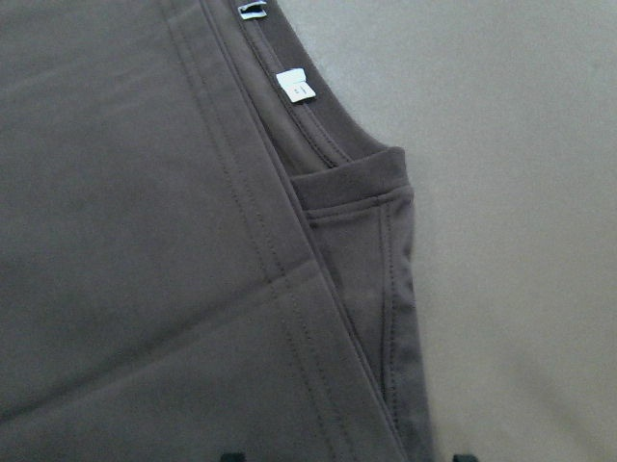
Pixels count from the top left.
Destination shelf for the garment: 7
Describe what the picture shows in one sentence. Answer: A dark grey piece of clothing with stitched edges and a small white tag lies folded on a plain, light-coloured surface.
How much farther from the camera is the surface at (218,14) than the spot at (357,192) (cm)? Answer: 4 cm behind.
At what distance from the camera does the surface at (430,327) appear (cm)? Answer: About 17 cm.
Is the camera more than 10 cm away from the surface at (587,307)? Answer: yes
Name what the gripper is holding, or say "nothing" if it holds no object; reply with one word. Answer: Nothing
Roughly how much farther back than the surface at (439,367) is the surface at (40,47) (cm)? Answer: Approximately 7 cm.
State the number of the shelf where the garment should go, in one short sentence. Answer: The garment should go on shelf 7.
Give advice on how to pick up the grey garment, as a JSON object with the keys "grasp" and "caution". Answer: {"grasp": "pinch a folded edge of the fabric and lift slowly", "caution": "avoid pulling on the small white tag"}
